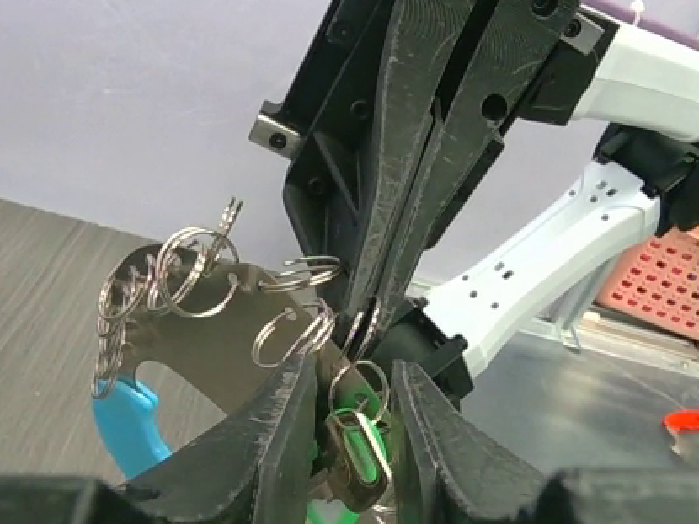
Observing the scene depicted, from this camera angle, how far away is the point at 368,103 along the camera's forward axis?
0.212 meters

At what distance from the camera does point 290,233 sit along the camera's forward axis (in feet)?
2.655

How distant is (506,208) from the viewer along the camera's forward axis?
0.803 meters

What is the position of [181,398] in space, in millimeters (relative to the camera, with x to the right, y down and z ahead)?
(-145, 118, 566)

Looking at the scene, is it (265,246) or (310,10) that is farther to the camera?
(265,246)

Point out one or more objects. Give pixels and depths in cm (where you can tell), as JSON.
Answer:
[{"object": "keyring", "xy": [208, 342]}, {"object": "green-tagged key", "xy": [356, 452], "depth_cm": 16.5}]

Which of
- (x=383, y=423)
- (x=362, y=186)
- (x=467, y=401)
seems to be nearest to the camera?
(x=383, y=423)

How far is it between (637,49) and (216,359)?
31.6cm

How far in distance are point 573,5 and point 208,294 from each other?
0.131 m

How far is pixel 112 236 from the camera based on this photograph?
734 mm

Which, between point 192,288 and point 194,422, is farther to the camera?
point 194,422

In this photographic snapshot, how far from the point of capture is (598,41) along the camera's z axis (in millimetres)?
217

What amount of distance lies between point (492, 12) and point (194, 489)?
163mm

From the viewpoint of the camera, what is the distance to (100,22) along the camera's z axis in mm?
685

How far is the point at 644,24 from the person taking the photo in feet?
1.363

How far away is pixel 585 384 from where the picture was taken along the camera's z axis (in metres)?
0.762

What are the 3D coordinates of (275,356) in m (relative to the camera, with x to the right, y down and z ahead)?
(-0.019, 0.024, 0.170)

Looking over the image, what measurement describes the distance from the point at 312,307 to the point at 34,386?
444 millimetres
